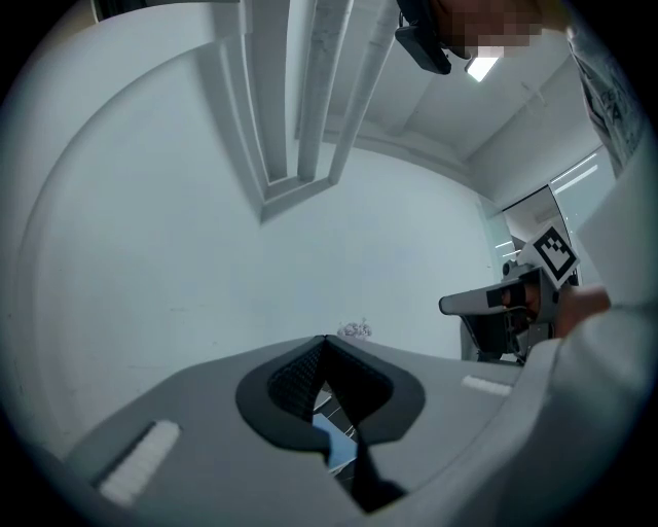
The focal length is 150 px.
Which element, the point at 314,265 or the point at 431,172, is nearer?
the point at 314,265

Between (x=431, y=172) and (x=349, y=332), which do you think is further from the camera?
(x=431, y=172)

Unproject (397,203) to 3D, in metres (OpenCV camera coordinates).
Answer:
(0.610, -0.497, 1.208)

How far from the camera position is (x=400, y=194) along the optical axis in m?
1.248

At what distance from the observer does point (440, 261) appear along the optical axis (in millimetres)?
1134

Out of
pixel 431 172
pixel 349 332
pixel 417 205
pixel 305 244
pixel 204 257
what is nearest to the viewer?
pixel 204 257

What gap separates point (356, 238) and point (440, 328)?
972mm

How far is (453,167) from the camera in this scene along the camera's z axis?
1.881m

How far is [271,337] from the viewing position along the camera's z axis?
826 millimetres

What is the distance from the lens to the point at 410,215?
1197 mm

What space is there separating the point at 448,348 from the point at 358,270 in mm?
1014

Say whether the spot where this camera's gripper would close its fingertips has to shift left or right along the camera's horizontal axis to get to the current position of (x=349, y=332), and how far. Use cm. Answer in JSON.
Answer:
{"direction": "right", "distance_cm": 10.1}

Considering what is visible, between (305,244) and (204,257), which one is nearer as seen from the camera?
(204,257)

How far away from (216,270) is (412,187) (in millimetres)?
1654

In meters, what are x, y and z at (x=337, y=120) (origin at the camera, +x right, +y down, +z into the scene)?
(0.148, -1.742, 1.526)

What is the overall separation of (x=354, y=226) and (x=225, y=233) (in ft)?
2.693

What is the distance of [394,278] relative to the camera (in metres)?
1.030

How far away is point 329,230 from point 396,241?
1.693ft

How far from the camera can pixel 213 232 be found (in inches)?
17.09

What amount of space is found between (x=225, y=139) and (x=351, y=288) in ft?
3.174

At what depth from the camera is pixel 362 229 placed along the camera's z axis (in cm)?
108.9

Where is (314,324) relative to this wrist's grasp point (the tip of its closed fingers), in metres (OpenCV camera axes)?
(-0.078, 0.324, 0.772)

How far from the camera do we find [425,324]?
3.218ft

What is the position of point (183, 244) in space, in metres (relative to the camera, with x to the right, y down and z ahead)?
(-0.347, -0.042, 0.299)

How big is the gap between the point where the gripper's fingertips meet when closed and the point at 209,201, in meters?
0.516

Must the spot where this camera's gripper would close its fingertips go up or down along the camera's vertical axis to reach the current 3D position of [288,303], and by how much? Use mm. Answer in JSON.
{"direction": "down", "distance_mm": 195}

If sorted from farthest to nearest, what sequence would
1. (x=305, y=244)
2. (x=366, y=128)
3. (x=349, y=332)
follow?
(x=366, y=128) → (x=305, y=244) → (x=349, y=332)
